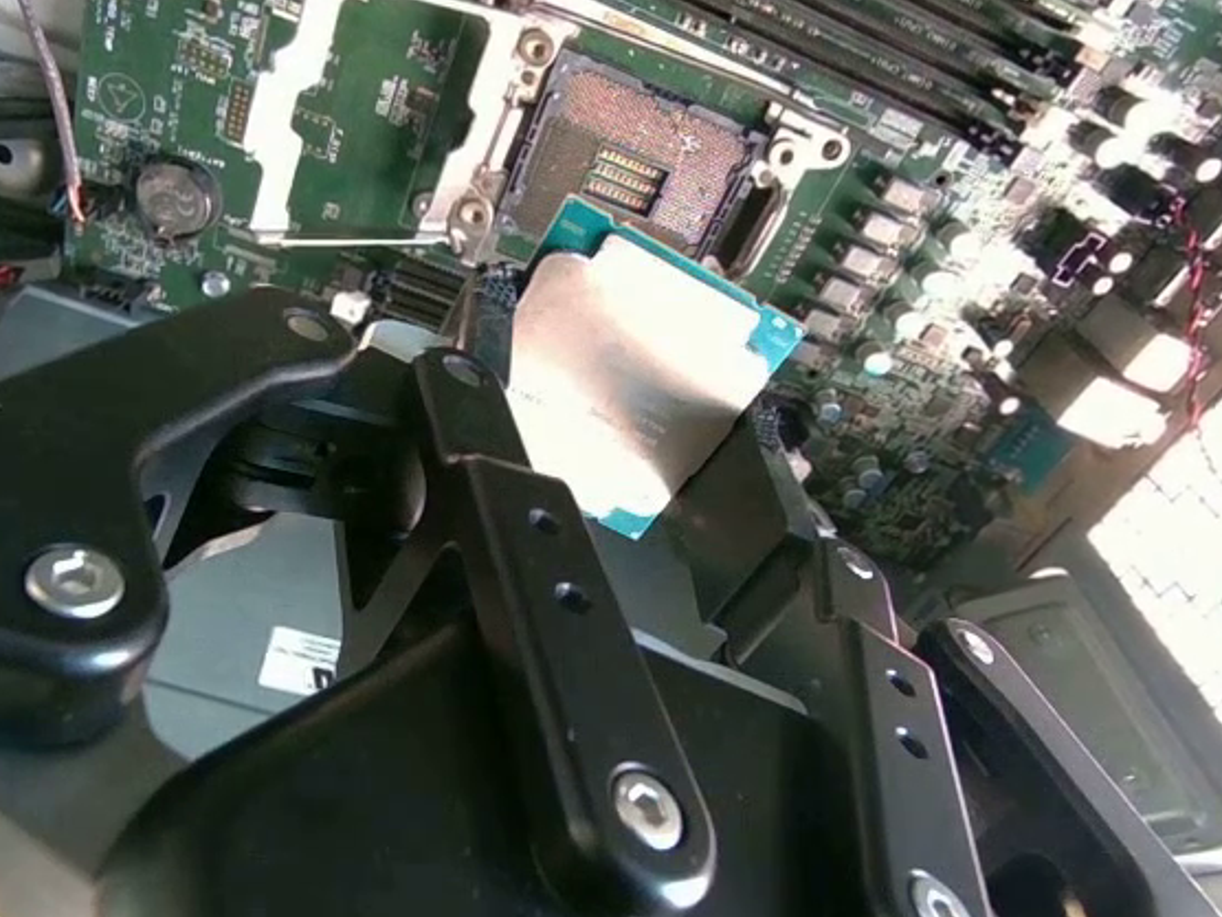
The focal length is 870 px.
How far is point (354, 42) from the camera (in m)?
0.218
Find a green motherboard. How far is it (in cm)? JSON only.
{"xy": [895, 122], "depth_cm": 22.4}
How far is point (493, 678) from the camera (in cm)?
7.3
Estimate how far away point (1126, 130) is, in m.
0.220
